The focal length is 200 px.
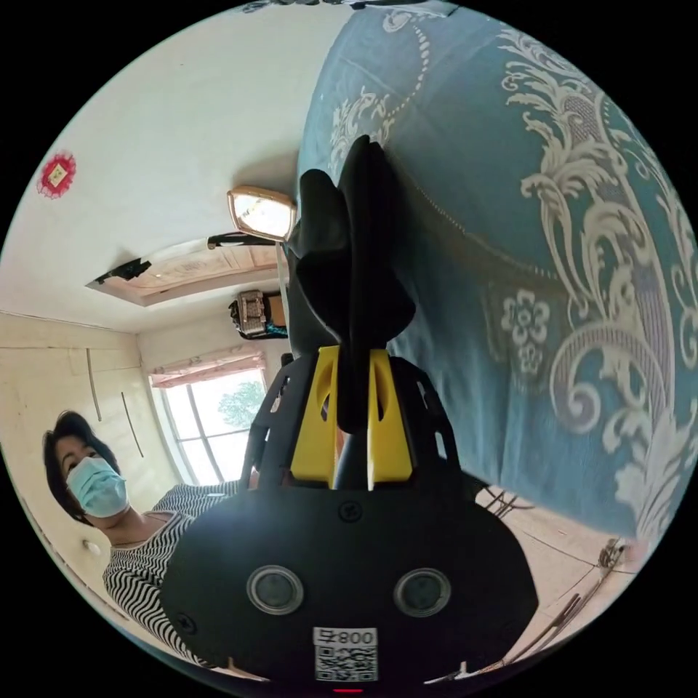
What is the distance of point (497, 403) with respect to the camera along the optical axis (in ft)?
0.617

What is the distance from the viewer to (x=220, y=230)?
1352 millimetres

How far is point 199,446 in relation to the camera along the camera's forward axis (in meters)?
4.033

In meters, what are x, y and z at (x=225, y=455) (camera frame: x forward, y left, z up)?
(4.253, 3.220, -2.546)

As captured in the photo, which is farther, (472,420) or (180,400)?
(180,400)

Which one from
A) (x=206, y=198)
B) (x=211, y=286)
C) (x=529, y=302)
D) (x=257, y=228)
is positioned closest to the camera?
(x=529, y=302)

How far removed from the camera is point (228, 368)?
3.904 metres

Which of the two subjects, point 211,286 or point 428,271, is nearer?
point 428,271

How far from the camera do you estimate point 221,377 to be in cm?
389.0

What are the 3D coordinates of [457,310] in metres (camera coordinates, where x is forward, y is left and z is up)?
(0.229, -0.132, 0.055)

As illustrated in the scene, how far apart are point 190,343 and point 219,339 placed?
683 millimetres

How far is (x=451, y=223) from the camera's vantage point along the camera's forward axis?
20.1cm

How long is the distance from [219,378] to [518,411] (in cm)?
500.2

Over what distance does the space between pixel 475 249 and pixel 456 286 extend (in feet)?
0.170

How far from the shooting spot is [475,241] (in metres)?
0.180

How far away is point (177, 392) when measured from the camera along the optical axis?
3746 millimetres

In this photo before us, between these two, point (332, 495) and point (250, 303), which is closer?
point (332, 495)

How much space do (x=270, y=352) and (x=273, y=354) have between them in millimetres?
78

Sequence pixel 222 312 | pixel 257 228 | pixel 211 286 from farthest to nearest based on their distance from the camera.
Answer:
pixel 222 312 → pixel 211 286 → pixel 257 228

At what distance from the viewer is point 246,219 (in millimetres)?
1213

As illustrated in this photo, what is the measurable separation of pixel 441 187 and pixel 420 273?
0.420ft

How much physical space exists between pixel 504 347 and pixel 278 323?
11.541 feet

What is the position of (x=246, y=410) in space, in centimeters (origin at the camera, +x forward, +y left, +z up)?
(431.3, 246.2, -128.3)
